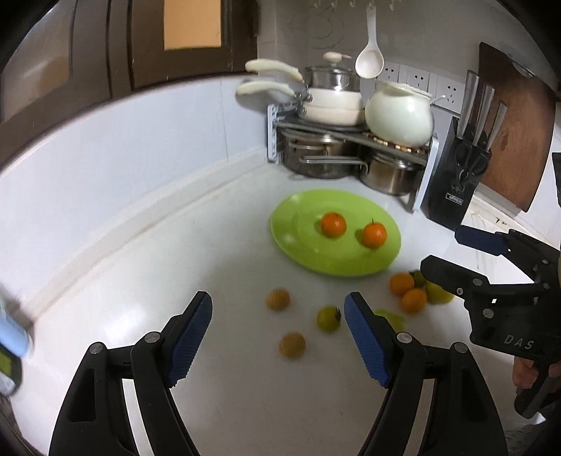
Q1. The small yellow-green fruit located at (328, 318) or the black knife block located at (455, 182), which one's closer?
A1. the small yellow-green fruit

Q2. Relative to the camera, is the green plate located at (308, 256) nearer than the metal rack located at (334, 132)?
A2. yes

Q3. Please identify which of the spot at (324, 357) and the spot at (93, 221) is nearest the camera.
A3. the spot at (324, 357)

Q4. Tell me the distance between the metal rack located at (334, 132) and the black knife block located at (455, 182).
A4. approx. 11.1 in

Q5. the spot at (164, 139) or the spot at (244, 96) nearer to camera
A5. the spot at (164, 139)

